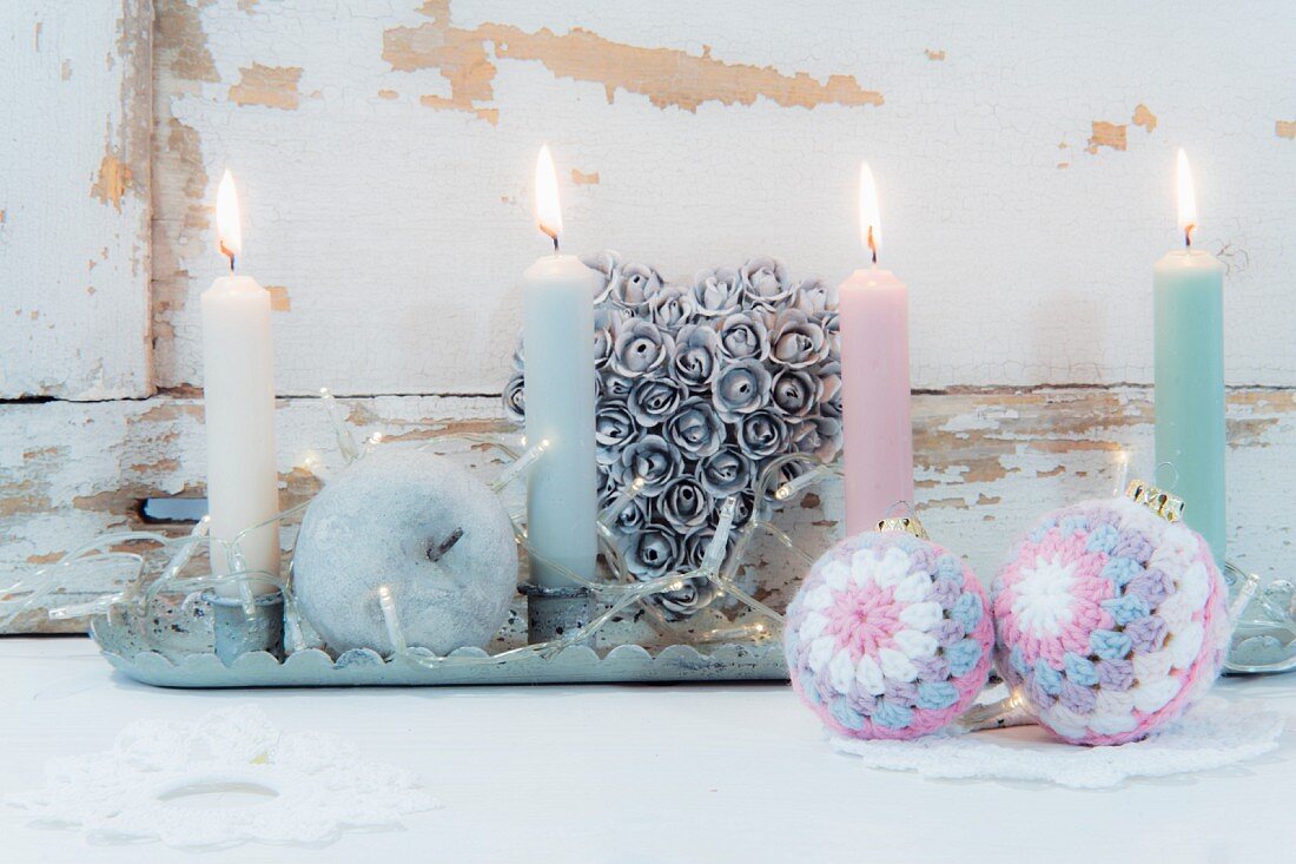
(1) will need to grip the pink and blue crocheted bauble located at (1109, 620), how wide is it
Measure in inches.
Solution: 2.7 inches
(2) In the real world, how wide is the lit pink candle located at (873, 381)? Measure in inches.
Solution: 0.8 inches
(3) Give me the depth of the frosted silver apple ornament. Measure in inches.
Solution: 23.8 inches
(4) Does the frosted silver apple ornament have a width larger than 1 inch? Answer yes or no.
Solution: yes
(5) Compute the real length of the lit pink candle located at (873, 381). Measure in inches.
Solution: 4.7 inches
(6) What's the overall length of the white crocheted doily located at (1078, 763)? Measure in inches.
Solution: 4.9 inches
(7) Which one is closer up, the white crocheted doily located at (1078, 763) or the lit pink candle located at (873, 381)?
Solution: the white crocheted doily
(8) Is it the pink and blue crocheted bauble located at (1109, 620) or the metal scalloped tray that's farther from the camera?
Solution: the metal scalloped tray
